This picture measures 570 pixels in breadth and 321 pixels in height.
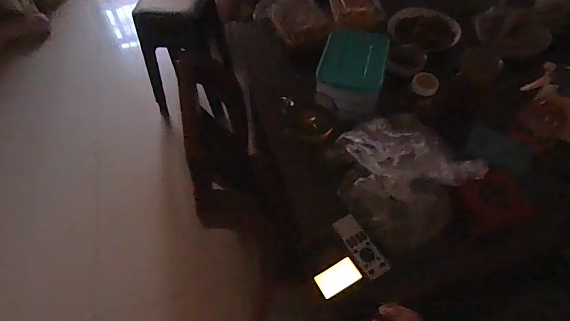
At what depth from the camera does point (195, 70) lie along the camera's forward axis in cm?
171.9

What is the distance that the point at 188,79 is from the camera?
1.719 metres

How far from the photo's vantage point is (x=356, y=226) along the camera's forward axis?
683mm

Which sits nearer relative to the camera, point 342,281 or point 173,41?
point 342,281

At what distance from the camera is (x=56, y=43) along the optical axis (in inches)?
94.93

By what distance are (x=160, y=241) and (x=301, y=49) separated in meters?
1.133

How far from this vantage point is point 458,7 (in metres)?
1.785

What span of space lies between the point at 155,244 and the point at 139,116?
41.25 inches

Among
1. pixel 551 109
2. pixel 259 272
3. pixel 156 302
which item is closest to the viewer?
pixel 551 109

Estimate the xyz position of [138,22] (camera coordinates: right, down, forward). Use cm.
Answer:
(-63.0, -59.7, 160.3)

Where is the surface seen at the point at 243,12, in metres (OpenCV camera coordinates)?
(-0.270, -0.957, 2.402)

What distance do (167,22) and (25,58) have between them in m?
1.351

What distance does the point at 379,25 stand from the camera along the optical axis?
1025 mm

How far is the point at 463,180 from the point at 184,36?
1.416m

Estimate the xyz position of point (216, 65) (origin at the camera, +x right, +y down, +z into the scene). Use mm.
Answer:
(-318, -443, 1735)

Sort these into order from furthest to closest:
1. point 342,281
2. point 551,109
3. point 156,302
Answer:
point 156,302 → point 551,109 → point 342,281

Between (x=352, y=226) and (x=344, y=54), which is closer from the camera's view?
(x=352, y=226)

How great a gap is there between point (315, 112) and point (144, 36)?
3.811 ft

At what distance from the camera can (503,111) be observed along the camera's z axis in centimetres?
83.3

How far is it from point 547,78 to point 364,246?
45.3 cm

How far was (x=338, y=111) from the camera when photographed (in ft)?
2.584

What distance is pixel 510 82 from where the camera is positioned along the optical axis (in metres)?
0.853

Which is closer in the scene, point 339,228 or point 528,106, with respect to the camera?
point 339,228
